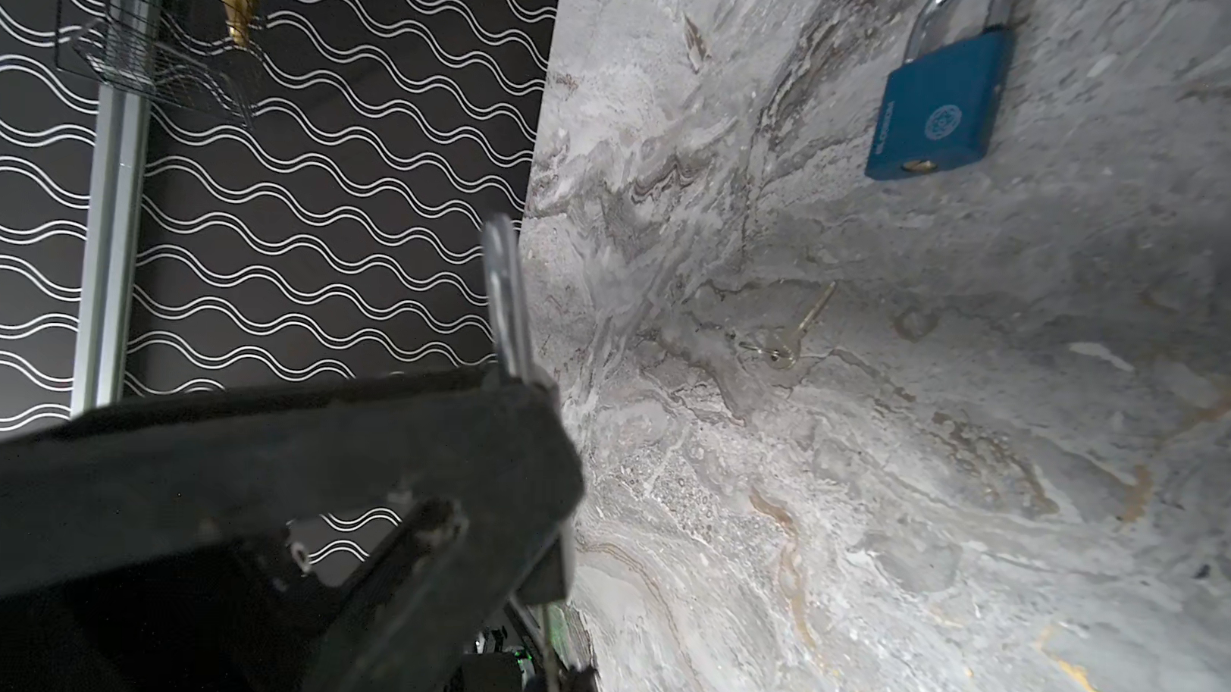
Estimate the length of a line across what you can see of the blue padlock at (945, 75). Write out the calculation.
True span ~ 3.3 cm
Edge pixels: (902, 65), (1002, 90)
Span in pixels = sqrt((1002 - 902)**2 + (90 - 65)**2) = 103 px
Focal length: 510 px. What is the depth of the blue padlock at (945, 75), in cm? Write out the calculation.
Depth = focal length * true span / span in pixels = 510 * 3.3 / 103 = 16.3 cm
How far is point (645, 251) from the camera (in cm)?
34.8
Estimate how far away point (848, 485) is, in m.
0.198
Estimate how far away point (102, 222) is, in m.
0.467
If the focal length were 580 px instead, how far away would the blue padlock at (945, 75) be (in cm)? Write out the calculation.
Depth = focal length * true span / span in pixels = 580 * 3.3 / 103 = 18.6 cm
